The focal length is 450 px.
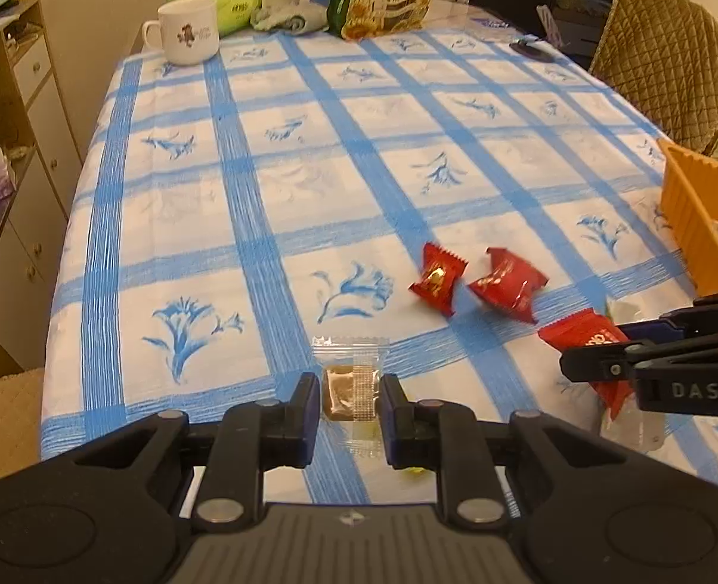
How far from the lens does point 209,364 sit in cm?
25.7

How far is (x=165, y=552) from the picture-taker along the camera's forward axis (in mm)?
49

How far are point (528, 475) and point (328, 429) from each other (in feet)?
0.567

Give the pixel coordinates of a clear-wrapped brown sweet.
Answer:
(347, 389)

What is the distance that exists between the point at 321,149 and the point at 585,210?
26.1 cm

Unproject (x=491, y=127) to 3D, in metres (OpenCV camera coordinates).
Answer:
(0.151, -0.185, 0.467)

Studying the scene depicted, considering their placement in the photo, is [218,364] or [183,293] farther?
[183,293]

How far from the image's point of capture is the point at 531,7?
1022 millimetres

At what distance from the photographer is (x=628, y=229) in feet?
1.234

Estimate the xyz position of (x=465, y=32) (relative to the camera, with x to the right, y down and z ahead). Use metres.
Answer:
(0.197, -0.472, 0.700)

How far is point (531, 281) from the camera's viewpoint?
0.929 feet

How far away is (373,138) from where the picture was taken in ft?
1.393

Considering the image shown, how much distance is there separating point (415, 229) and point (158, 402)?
0.736 ft

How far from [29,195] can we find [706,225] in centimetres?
129.1

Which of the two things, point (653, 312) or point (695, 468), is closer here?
point (695, 468)

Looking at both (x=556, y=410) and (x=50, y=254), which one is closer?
(x=556, y=410)

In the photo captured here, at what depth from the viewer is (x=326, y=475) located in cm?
22.2

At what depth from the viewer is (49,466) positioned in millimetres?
61

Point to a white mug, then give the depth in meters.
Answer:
[186, 32], 0.483 meters
